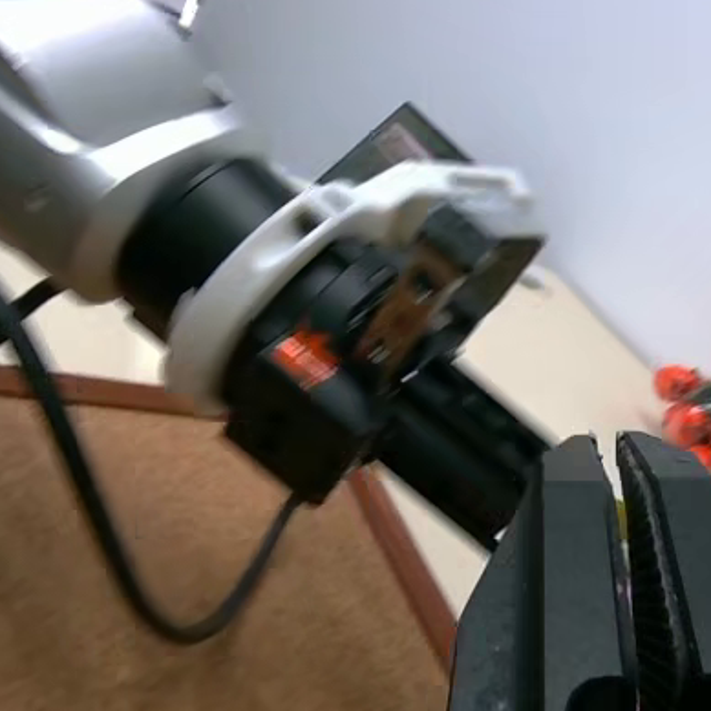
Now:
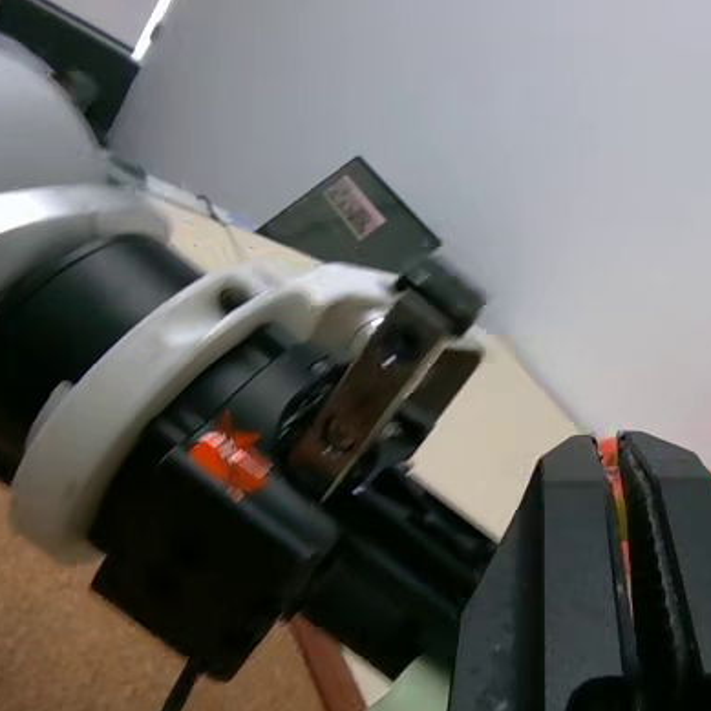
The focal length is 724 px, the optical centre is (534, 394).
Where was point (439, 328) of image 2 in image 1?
moved
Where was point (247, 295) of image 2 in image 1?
moved
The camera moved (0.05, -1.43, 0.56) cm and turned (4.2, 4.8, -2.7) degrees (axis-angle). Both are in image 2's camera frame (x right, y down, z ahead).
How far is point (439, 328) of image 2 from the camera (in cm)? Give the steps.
In image 1: it moved, so can't triangulate
Depth ≈ 12.1 cm
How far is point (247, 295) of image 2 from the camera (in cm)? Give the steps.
In image 1: it moved, so can't triangulate
Depth ≈ 12.7 cm
